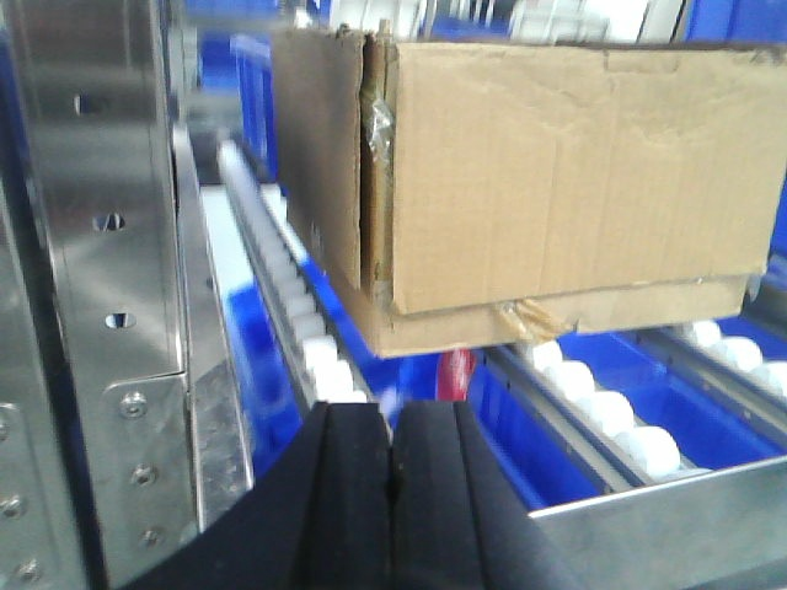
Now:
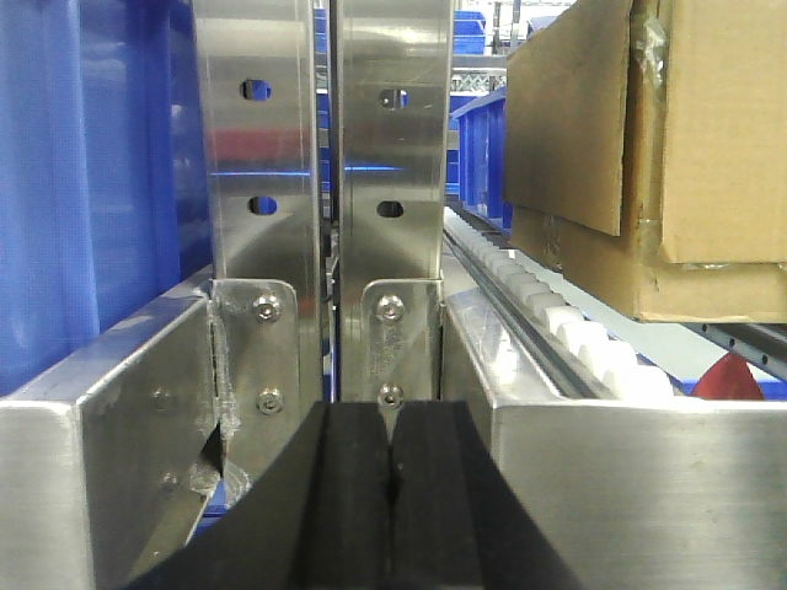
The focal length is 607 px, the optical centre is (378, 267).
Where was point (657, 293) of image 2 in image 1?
[393, 334]
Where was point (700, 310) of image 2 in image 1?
[428, 342]
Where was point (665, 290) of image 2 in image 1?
[400, 331]
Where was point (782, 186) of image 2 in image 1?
[490, 244]
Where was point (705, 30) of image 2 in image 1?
[425, 115]
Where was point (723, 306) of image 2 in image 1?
[446, 340]
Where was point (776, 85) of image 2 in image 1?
[485, 162]
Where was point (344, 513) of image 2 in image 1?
on the gripper
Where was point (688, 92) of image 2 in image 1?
[412, 168]
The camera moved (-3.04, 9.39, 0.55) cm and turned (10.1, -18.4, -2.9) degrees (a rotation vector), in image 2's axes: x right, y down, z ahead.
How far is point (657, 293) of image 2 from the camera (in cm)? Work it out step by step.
In image 1: (393, 334)
Lens distortion: small
With the camera's turn undone = (393, 334) rotated by (-10.1, 18.4, 2.9) degrees = (595, 461)
Parallax in y = 461 - 293 = 168 px
Pixels from centre = 461 - 267 = 194 px
Depth = (focal length * move down - pixels from centre * move ahead) / parallax = (607 * 9.39 - 194 * 0.55) / 168 = (5699.73 - 106.7) / 168 = 5593.03 / 168 = 33.3 cm
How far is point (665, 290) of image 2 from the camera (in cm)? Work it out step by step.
In image 1: (400, 331)
Lens distortion: small
With the camera's turn undone = (400, 331) rotated by (-10.1, 18.4, 2.9) degrees = (603, 458)
Parallax in y = 458 - 290 = 168 px
Pixels from centre = 458 - 267 = 191 px
Depth = (focal length * move down - pixels from centre * move ahead) / parallax = (607 * 9.39 - 191 * 0.55) / 168 = (5699.73 - 105.05) / 168 = 5594.68 / 168 = 33.3 cm
